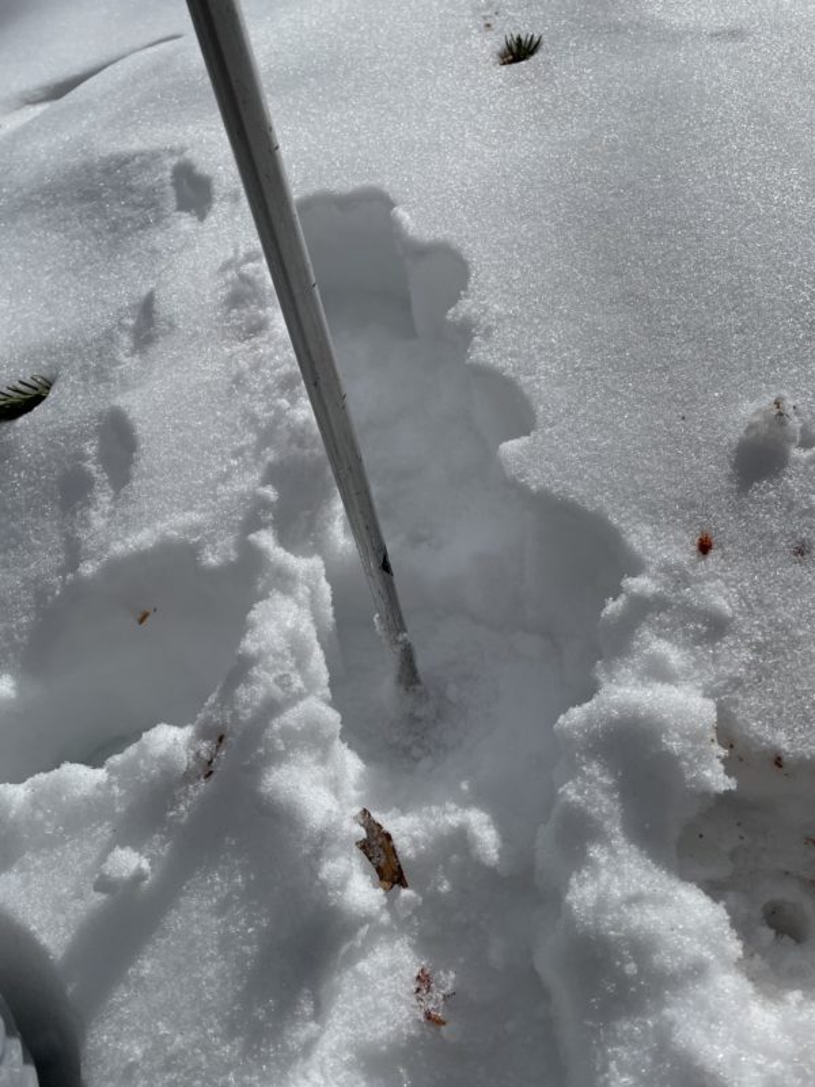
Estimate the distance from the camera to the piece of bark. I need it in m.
From where the picture was taken, the piece of bark is about 0.818 m away.
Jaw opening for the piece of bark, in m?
Side to side, the width of the piece of bark is about 0.016 m.
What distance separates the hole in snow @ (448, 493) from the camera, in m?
In this image, the depth of the hole in snow @ (448, 493) is roughly 0.972 m.
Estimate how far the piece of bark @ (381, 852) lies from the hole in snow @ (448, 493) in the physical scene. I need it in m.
Measured in 3D, the distance from the hole in snow @ (448, 493) to the piece of bark @ (381, 852) is 0.262 m.
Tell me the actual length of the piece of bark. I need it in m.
Measured end to end, the piece of bark is approximately 0.047 m.
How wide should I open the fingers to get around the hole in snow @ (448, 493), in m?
The hole in snow @ (448, 493) is roughly 0.201 m across.
